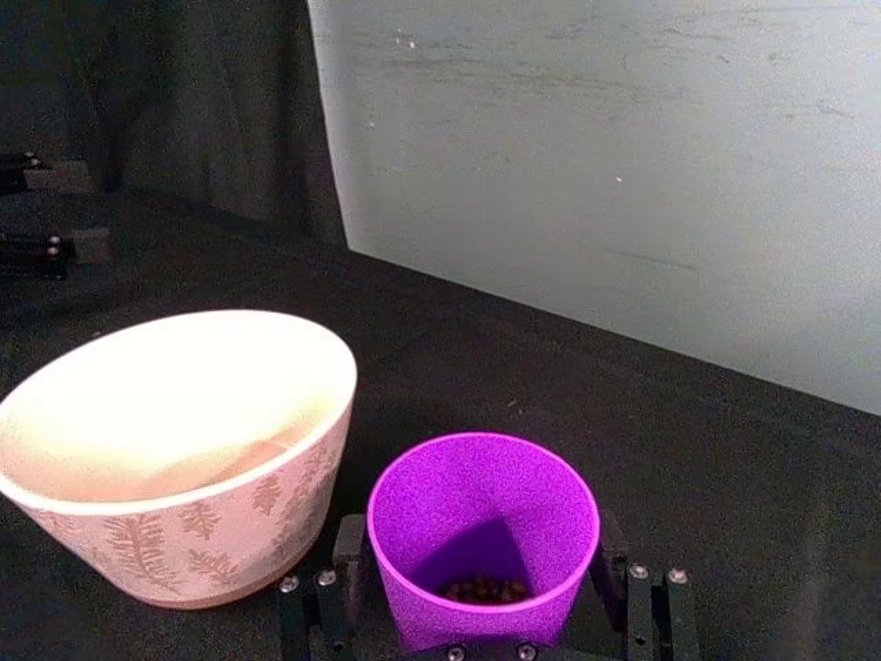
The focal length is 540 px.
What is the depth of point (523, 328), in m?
0.403
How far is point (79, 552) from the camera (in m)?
0.179
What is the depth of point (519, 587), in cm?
16.7
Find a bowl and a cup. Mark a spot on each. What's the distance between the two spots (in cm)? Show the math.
Bowl: pixel (172, 448), depth ≈ 26.8 cm
Cup: pixel (472, 503), depth ≈ 16.4 cm
Gap across the image ≈ 14.3 cm
Depth gap = 26.8 - 16.4 = 10.4 cm
Total distance = √(gap across the image² + depth gap²) = √(14.3² + 10.4²) = 17.7 cm
